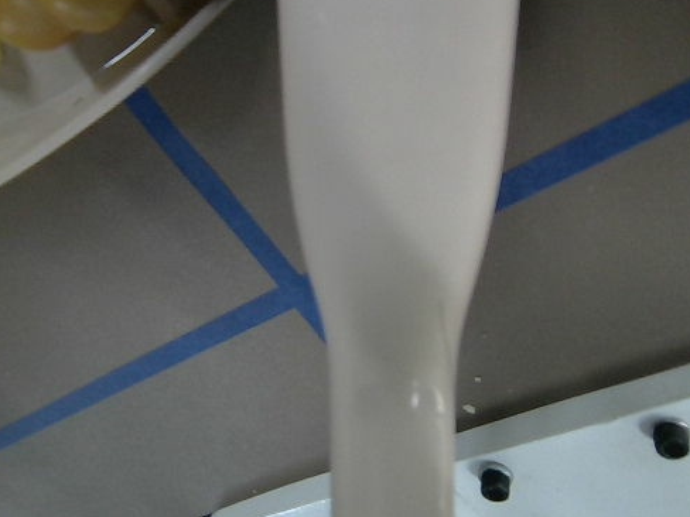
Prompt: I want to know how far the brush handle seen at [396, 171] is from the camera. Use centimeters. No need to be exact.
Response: Somewhere near 13 centimeters.

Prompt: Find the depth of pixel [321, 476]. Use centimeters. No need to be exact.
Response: Its depth is about 28 centimeters.

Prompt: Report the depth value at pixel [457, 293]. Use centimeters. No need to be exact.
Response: About 13 centimeters.

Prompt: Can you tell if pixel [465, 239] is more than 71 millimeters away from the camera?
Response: yes

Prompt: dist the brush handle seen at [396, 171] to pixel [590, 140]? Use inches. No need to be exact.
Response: Best guess: 3 inches.

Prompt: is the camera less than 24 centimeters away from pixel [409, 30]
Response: yes

